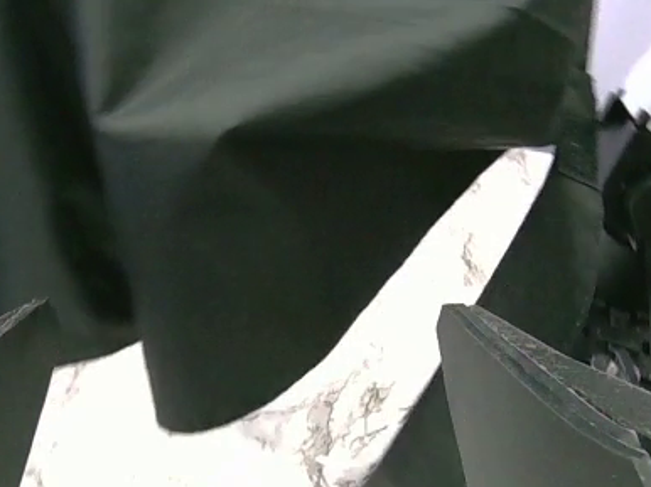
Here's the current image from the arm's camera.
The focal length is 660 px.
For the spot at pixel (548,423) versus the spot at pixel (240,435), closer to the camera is the spot at pixel (548,423).
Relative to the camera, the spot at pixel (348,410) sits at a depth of 39.9 cm.
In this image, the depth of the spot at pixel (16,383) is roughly 12.5 cm.
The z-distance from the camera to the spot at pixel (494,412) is 12.0 cm.
